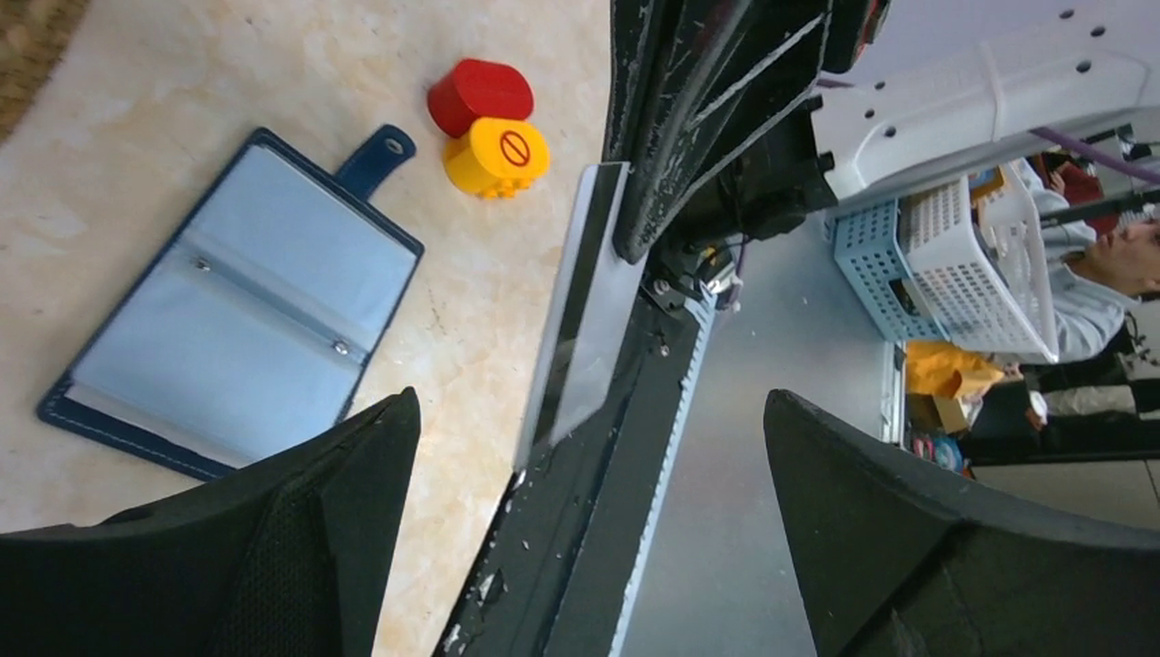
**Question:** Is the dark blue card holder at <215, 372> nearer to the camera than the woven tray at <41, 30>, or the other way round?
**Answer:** Of the woven tray at <41, 30> and the dark blue card holder at <215, 372>, the one in front from the camera's view is the woven tray.

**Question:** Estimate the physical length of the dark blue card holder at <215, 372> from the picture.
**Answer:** The maximum extent of the dark blue card holder at <215, 372> is roughly 185 millimetres.

